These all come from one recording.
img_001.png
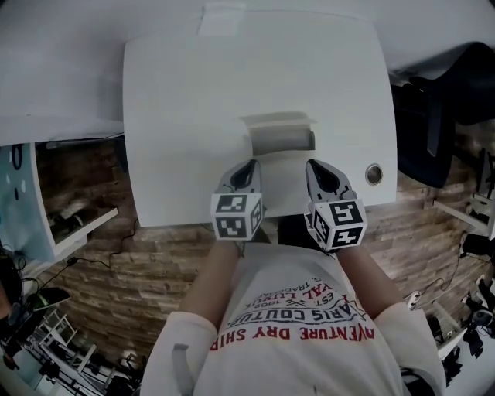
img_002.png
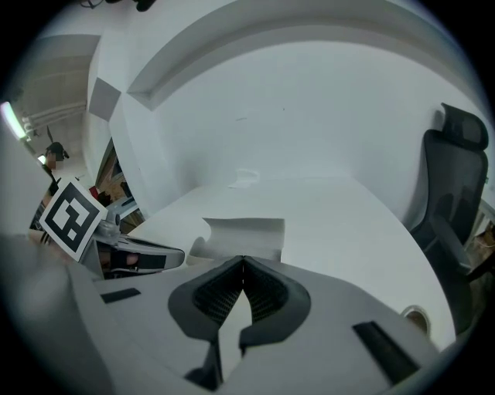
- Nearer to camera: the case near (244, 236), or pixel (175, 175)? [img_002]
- the case near (244, 236)
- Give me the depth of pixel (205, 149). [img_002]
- 54.6 centimetres
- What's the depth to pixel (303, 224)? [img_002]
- 23.7 centimetres
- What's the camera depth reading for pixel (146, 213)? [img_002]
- 74.6 centimetres
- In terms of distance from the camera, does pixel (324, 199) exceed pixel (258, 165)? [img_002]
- nope
